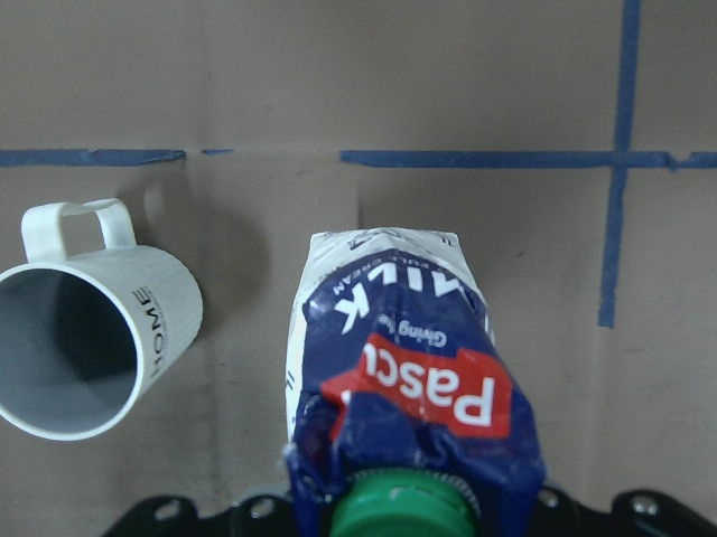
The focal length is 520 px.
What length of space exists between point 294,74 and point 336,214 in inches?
3.36

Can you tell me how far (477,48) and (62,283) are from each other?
0.886ft

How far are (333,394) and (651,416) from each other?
310 mm

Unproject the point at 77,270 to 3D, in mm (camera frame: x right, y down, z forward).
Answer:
(-131, 2, 235)

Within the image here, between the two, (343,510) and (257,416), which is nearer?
(343,510)

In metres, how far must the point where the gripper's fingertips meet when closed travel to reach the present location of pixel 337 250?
0.076

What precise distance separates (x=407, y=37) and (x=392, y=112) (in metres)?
0.043

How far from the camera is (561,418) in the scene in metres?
0.340

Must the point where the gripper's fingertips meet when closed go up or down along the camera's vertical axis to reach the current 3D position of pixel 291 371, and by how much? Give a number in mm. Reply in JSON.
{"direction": "up", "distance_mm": 31}

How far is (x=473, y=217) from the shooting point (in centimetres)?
31.7

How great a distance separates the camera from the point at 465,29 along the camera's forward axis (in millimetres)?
299

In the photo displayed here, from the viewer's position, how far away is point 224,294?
0.326m

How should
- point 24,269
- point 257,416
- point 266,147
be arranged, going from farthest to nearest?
point 257,416, point 266,147, point 24,269

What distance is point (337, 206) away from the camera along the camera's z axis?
0.317 metres

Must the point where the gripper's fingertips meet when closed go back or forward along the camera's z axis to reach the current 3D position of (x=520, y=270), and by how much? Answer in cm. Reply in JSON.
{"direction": "forward", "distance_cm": 16.3}

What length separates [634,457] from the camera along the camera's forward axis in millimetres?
345

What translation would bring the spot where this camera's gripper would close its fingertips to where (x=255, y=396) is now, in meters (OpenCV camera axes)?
(-0.082, 0.026, 0.179)

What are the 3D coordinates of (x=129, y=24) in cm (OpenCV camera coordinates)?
(-13.6, -14.0, 29.8)

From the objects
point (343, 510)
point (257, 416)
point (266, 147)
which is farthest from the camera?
point (257, 416)

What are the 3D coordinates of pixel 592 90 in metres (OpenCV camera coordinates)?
(0.134, -0.103, 0.304)

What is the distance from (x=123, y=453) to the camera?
345mm

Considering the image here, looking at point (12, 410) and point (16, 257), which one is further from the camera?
point (16, 257)

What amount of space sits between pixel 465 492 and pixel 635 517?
3.5 cm

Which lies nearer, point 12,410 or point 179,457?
point 12,410

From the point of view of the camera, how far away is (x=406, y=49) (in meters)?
0.301

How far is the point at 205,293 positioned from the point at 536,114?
0.753 ft

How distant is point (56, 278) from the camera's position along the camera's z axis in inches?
10.79
